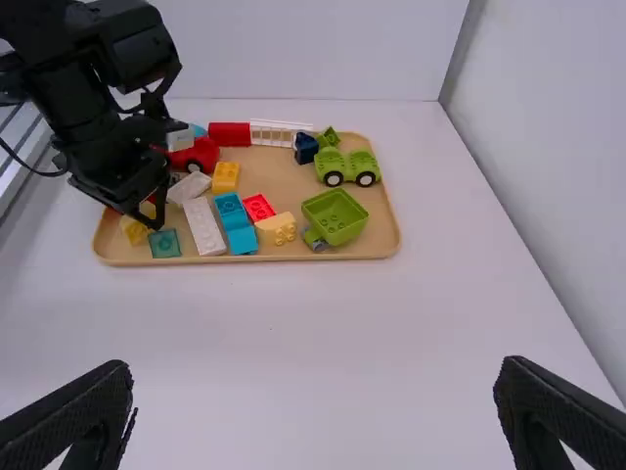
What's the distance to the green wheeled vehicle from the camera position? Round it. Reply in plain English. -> 57 cm, roughly.
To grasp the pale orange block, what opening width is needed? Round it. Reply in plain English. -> My estimate is 5 cm.
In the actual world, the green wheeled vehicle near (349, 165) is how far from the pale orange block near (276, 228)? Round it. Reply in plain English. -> approx 17 cm
